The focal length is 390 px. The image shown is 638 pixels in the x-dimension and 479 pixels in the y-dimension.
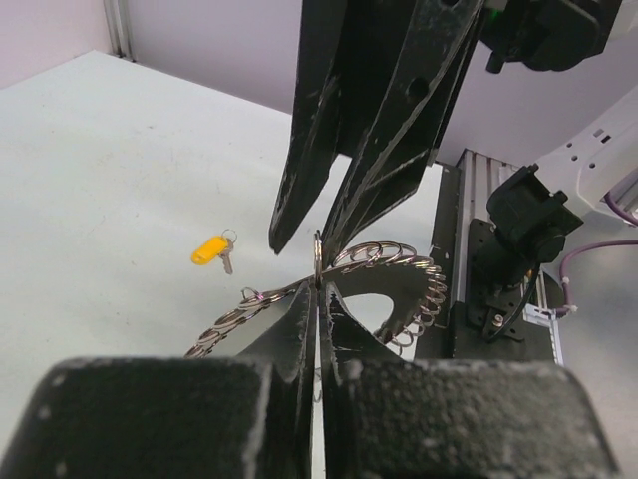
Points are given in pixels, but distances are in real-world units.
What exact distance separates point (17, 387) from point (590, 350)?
0.599 metres

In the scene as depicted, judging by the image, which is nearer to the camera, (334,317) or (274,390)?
(274,390)

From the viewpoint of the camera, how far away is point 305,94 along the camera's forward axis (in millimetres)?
164

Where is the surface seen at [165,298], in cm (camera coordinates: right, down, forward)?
(-16.4, 5.9, 40.7)

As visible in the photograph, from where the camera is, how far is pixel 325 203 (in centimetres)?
56.3

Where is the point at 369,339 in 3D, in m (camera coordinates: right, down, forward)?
(0.011, 0.022, 0.088)

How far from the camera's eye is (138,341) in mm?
370

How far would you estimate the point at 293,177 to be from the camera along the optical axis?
6.50 inches

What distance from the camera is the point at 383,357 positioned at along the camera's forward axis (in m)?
0.077

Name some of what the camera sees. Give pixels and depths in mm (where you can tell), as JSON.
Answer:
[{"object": "keyring", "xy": [384, 251]}, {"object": "yellow-tagged key", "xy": [211, 249], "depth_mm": 461}]

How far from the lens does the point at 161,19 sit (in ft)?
2.435

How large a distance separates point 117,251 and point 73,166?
0.174m

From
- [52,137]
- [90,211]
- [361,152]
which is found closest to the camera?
[361,152]

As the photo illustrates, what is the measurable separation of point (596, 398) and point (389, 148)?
43.4 centimetres

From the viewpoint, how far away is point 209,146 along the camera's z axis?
0.608m

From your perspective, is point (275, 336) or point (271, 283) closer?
point (275, 336)

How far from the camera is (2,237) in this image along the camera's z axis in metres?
0.421
